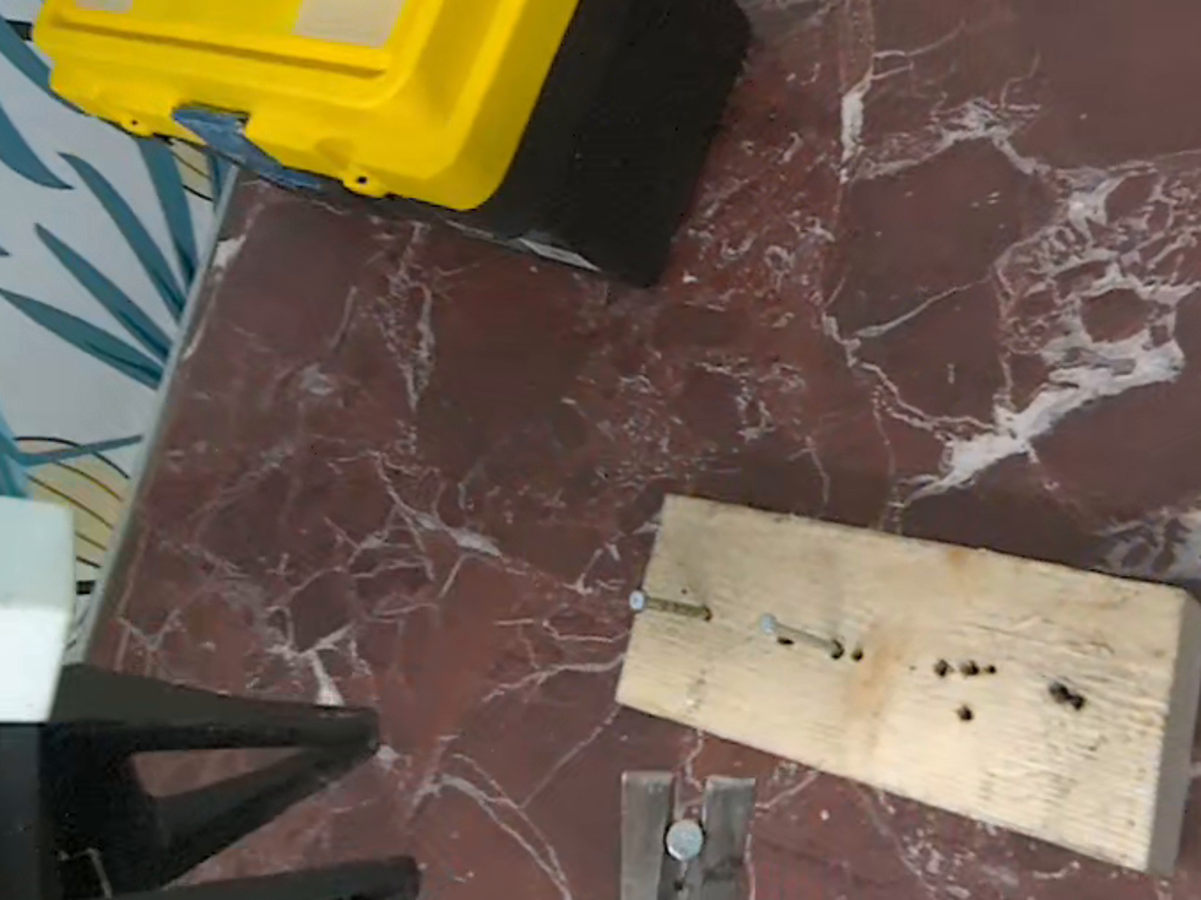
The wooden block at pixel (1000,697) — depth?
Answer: That's 38.8 centimetres.
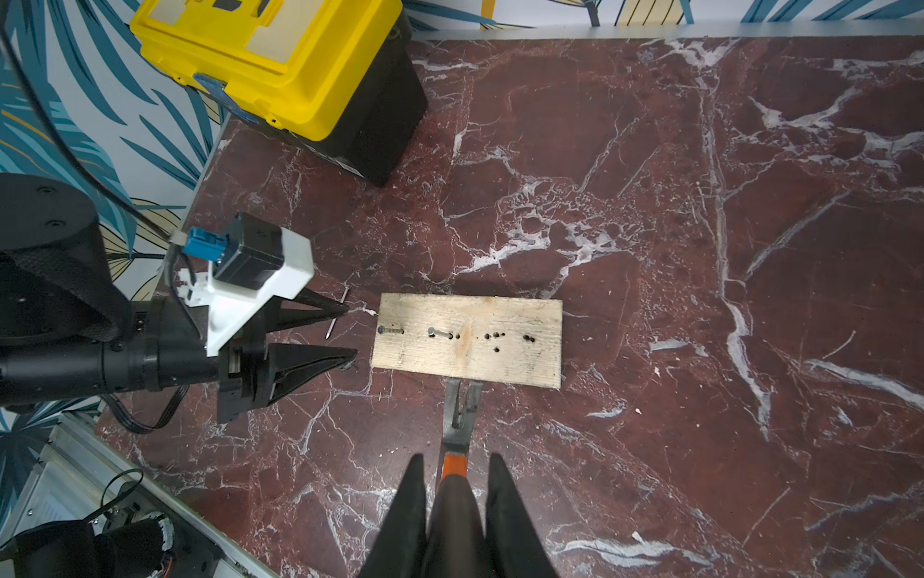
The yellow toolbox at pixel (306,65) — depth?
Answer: That's 30.0 centimetres.
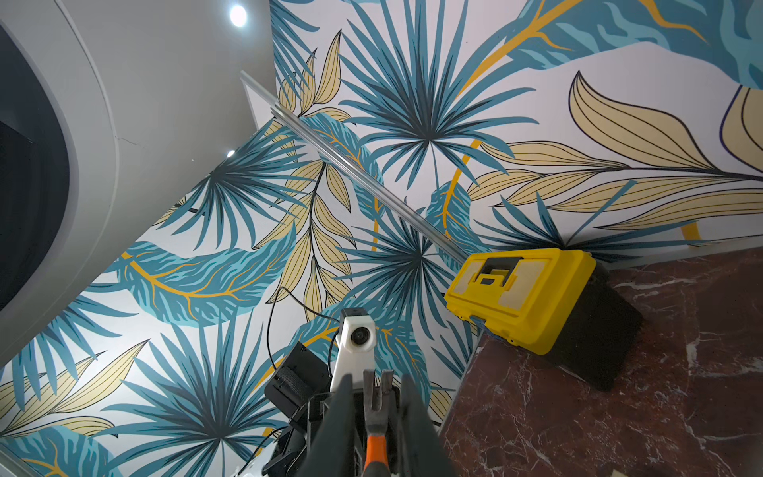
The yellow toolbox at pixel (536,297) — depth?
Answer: That's 42.2 centimetres.
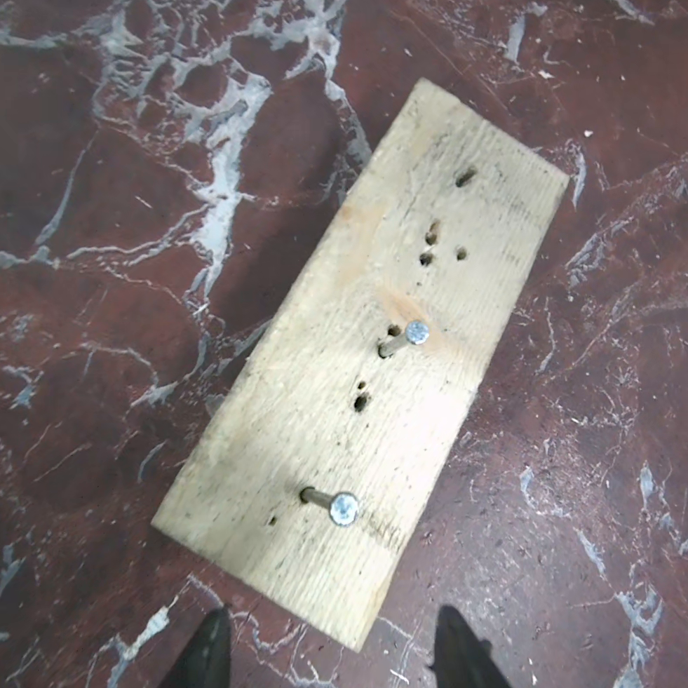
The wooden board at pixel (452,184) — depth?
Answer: That's 19.8 centimetres.
